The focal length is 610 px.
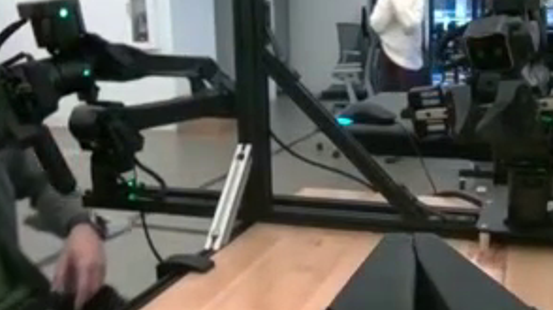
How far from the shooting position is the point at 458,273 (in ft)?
0.277

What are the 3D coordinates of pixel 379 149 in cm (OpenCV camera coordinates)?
(20.2, -1.1, 117.3)

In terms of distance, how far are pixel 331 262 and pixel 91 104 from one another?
0.440 m

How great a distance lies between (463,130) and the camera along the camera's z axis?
0.578 metres

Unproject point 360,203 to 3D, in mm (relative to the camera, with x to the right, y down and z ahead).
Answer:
(117, 67, 828)

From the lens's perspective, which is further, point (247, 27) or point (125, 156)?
point (125, 156)

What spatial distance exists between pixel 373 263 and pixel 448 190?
0.826 meters

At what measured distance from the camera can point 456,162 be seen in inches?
44.80

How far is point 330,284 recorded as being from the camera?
63.2 centimetres

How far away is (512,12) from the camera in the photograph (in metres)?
0.608

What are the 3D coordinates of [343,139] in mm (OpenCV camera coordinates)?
(88, -19, 778)

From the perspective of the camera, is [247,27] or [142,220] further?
[142,220]

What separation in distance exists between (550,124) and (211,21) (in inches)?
201.29

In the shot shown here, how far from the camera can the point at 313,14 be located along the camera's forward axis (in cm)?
529.6

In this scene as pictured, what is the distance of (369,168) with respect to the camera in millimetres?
771

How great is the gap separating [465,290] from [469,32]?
22.05 inches

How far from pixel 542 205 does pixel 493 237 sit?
0.071m

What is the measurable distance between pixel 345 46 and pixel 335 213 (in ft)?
14.576

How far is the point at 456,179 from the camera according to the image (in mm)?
1049

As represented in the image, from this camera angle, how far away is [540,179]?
694 mm
